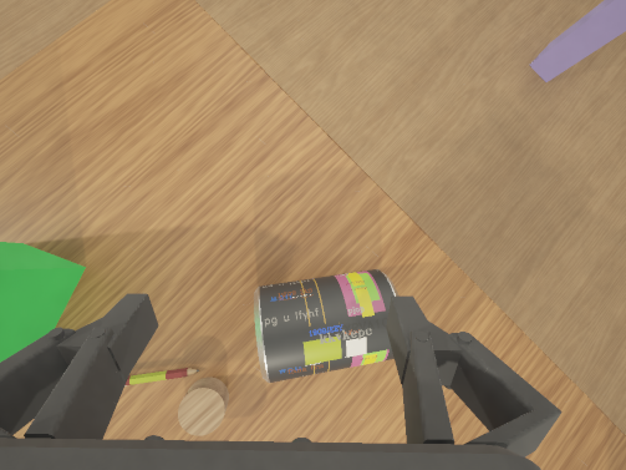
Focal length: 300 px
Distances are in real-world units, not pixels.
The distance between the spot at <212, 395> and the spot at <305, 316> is 111 millimeters.
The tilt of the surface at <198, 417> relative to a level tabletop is 0°.
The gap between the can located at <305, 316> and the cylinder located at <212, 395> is 40 millimeters.
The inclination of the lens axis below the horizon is 81°.
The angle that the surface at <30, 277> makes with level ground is 90°.
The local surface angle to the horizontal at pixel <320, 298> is 41°.
